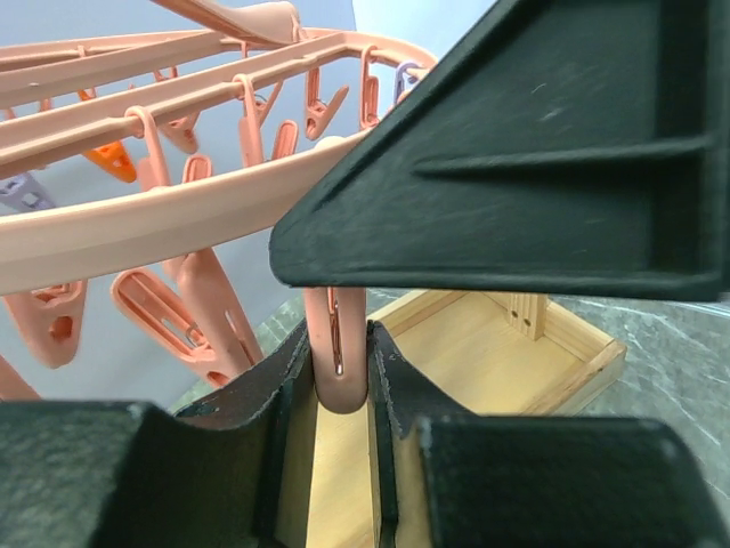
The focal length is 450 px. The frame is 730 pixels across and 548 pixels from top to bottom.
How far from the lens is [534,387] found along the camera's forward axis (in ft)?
1.68

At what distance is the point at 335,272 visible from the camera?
0.09 meters

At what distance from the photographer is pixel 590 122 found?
7.9cm

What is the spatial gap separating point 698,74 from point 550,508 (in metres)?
0.07

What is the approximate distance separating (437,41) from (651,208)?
64.1cm

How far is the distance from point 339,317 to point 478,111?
6.0 centimetres

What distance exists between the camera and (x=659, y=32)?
2.90 inches

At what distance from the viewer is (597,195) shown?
0.08 meters

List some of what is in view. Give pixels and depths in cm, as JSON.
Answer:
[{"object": "clip", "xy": [337, 331], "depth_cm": 11.4}]

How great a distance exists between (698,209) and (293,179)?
0.09 metres

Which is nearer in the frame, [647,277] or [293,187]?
[647,277]

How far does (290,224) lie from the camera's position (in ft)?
0.31

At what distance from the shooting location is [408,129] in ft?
0.29

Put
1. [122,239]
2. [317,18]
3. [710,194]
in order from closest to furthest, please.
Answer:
[710,194]
[122,239]
[317,18]

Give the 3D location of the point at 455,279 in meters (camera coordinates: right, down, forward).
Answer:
(0.018, 0.000, 0.086)

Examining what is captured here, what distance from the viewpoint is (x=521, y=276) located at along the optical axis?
0.08 meters

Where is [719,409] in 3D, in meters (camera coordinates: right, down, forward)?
(0.371, 0.138, 0.460)
